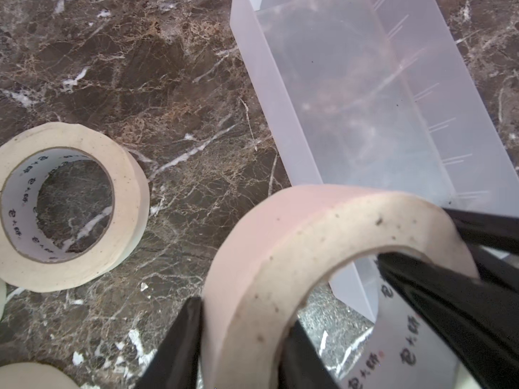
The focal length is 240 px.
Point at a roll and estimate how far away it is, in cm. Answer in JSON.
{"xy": [23, 256], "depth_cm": 16.9}
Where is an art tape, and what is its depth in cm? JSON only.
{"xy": [312, 228], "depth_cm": 6.7}
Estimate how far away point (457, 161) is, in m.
0.243
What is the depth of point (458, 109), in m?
0.225
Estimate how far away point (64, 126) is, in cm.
18.3
